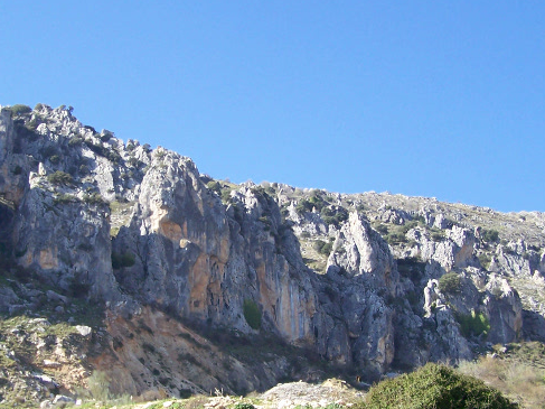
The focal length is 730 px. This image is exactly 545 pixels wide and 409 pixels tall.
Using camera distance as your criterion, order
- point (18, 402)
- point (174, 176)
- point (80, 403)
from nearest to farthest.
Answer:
point (80, 403) < point (18, 402) < point (174, 176)

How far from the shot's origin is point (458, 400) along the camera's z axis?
69.0 ft

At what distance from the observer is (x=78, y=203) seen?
65.9 m

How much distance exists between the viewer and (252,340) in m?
70.0

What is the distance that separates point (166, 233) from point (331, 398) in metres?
42.5

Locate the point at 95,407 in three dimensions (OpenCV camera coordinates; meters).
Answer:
(-6.63, 7.59, 26.67)

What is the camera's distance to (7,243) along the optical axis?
63.9 meters

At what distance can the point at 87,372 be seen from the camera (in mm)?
49589

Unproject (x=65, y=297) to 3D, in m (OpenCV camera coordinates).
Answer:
(-16.81, 7.54, 58.11)

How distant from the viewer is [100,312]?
58151 millimetres

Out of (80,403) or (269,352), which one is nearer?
(80,403)

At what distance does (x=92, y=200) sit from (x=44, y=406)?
31.1 metres

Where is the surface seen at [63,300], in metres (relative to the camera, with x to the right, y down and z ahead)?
(-16.77, 7.71, 57.35)

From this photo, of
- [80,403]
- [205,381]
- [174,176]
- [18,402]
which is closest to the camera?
[80,403]

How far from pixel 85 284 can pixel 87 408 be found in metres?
35.1

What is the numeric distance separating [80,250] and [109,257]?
2.59 meters

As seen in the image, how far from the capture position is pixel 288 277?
3078 inches

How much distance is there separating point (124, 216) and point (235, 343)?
60.3ft

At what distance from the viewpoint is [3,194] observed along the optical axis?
6983 centimetres

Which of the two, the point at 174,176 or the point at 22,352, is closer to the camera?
the point at 22,352

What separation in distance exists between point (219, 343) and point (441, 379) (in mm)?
46415

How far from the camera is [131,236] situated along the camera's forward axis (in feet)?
225

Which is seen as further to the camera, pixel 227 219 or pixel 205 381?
pixel 227 219
